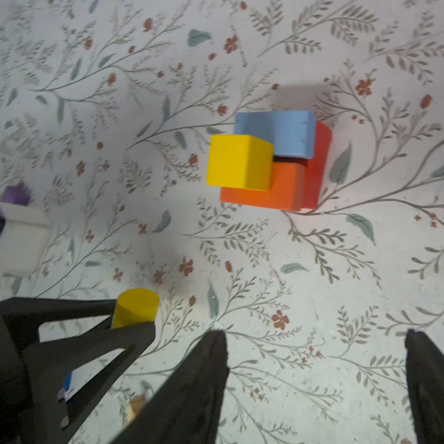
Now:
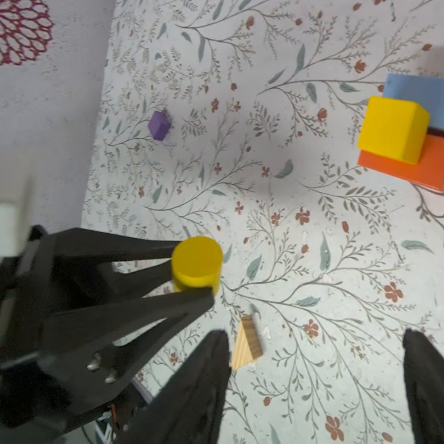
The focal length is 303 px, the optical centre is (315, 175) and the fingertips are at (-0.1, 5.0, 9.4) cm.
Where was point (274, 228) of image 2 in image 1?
[158, 288]
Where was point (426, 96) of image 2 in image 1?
[265, 128]
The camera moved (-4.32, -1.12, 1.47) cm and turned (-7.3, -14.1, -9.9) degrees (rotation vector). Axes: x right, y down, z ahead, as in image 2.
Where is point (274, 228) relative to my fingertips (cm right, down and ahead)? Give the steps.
Same point in image 1: (158, 288)
Lens distortion: small
Without the rotation = (158, 288) rotated by (7.3, 14.1, 9.9) degrees = (235, 219)
Parallax in x = 235 - 274 = -39 px
Pixels from centre = 235 - 315 = -80 px
Depth = (focal length * move right - pixels from centre * move ahead) / parallax = (303 * (-4.32) - (-80) * 1.47) / (-39) = (-1308.96 - (-117.6)) / (-39) = -1191.36 / (-39) = 30.5 cm
Right of the camera ~ -4.1 cm
Down from the camera ~ 5.0 cm
From the fingertips = (right, down, depth) - fingertips = (-4.1, 5.0, 30.5) - (-0.1, 5.0, 9.4) = (-4.0, 0.0, 21.1) cm
Between the fingers? no
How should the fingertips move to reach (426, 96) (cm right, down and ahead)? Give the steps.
Same point in image 1: (265, 128)
Lens distortion: small
Without the rotation = (265, 128) rotated by (7.3, 14.1, 9.9) degrees = (352, 86)
Parallax in x = 352 - 426 = -74 px
Pixels from centre = 352 - 315 = 37 px
Depth = (focal length * move right - pixels from centre * move ahead) / parallax = (303 * (-4.32) - 37 * 1.47) / (-74) = (-1308.96 - 54.39) / (-74) = -1363.35 / (-74) = 18.4 cm
Right of the camera ~ 6.7 cm
Down from the camera ~ -4.5 cm
From the fingertips = (right, down, depth) - fingertips = (6.7, -4.5, 18.4) - (-0.1, 5.0, 9.4) = (6.8, -9.5, 9.0) cm
Between the fingers? no
